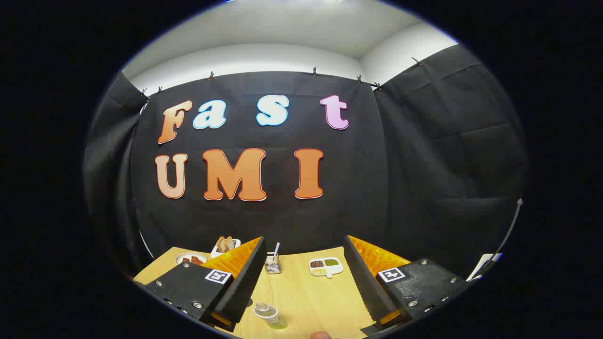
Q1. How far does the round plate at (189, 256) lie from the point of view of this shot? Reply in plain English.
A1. The round plate at (189, 256) appears at a camera distance of 0.541 m.

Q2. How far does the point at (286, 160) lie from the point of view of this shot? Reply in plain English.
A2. The point at (286, 160) appears at a camera distance of 0.777 m.

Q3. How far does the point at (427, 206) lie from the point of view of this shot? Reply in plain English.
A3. The point at (427, 206) appears at a camera distance of 0.620 m.

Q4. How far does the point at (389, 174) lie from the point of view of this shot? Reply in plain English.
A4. The point at (389, 174) appears at a camera distance of 0.875 m.

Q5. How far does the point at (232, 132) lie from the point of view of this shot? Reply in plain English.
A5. The point at (232, 132) appears at a camera distance of 0.738 m.

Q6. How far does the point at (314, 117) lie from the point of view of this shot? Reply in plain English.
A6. The point at (314, 117) appears at a camera distance of 0.824 m.

